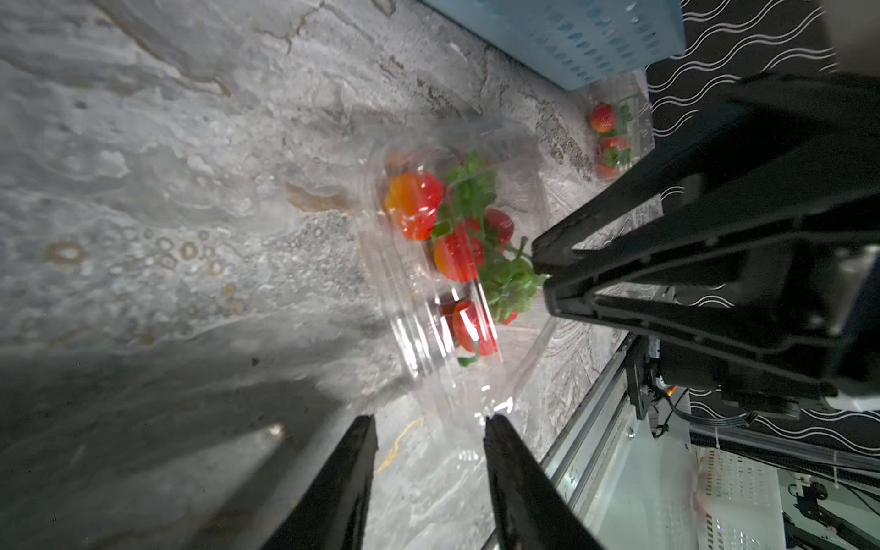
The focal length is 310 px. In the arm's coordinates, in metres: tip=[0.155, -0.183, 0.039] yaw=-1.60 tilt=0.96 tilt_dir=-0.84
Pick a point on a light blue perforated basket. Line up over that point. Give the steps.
Light blue perforated basket: pixel (594, 42)
Spot straight below the gripper: (373, 413)
Offset right in the image ≈ 0.127 m
Offset up in the image ≈ 0.196 m
Image right, in the arm's axes = (cos(yaw), sin(yaw)) = (cos(-1.60), sin(-1.60)) = (-0.029, -1.000)
Image up, in the arm's axes = (-sin(yaw), cos(yaw)) = (1.000, -0.029)
Move = offset right × image right + offset up × image up = 0.127 × (-0.029, -1.000) + 0.196 × (1.000, -0.029) = (0.192, -0.133) m
Goal = tip + move = (0.155, -0.183) + (0.192, -0.133) = (0.347, -0.316) m
Length of the move = √(0.192² + (-0.133)²) = 0.234 m
Lined up before moving (within 0.02 m)? 0.234 ≥ 0.02, so no
